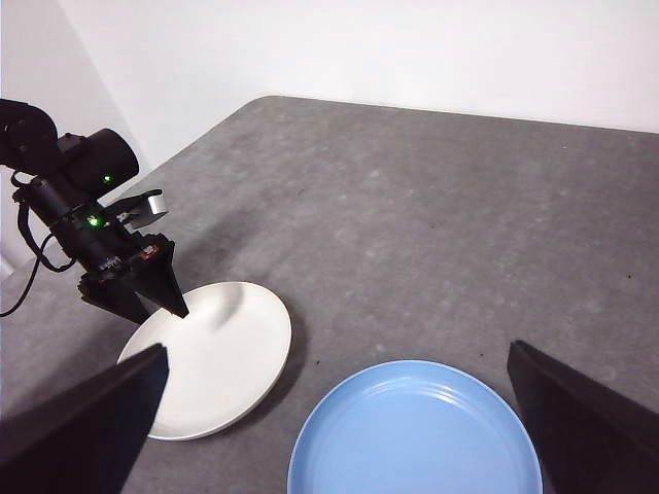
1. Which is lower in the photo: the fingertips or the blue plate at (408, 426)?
The blue plate at (408, 426).
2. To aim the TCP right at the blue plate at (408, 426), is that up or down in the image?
Down.
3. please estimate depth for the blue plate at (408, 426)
About 16.4 inches.
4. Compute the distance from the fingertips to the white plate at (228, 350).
About 16.8 inches.
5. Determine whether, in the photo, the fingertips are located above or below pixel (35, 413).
Above.
